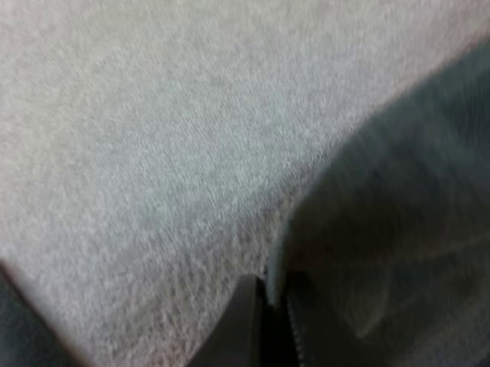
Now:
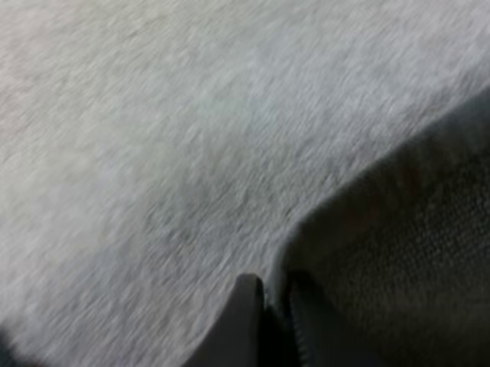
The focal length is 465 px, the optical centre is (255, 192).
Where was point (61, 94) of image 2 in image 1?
out of view
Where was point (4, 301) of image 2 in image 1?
out of view
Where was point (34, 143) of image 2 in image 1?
out of view
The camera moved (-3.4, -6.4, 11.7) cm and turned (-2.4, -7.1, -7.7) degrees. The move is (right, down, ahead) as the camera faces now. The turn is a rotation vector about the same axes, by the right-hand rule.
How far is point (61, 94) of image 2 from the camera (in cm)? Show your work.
In image 1: out of view, so can't triangulate
Depth by eye ≈ 23.9 cm
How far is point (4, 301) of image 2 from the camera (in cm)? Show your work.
In image 1: out of view, so can't triangulate
Depth by eye ≈ 22.1 cm
